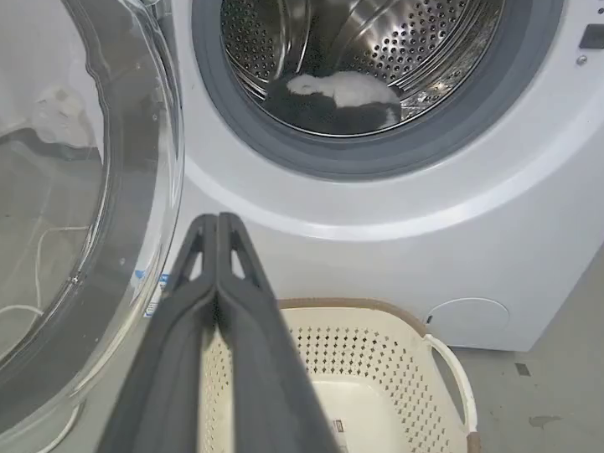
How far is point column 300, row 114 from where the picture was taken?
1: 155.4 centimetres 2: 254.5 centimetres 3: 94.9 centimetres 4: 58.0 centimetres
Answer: 4
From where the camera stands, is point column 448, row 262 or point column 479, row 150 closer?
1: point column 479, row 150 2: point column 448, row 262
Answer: 1
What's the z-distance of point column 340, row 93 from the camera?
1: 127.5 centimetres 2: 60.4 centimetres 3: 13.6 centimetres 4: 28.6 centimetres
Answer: 2
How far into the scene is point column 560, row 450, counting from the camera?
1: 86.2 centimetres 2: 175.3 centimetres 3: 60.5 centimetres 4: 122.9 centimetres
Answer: 3
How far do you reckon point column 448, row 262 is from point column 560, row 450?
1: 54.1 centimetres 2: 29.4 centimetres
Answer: 2
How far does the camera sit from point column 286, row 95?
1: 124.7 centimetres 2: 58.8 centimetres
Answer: 2
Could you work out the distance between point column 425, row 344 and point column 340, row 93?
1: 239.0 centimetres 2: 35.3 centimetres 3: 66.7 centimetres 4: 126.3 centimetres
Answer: 2
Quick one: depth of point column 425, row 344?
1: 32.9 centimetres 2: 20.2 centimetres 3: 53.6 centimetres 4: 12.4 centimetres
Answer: 3
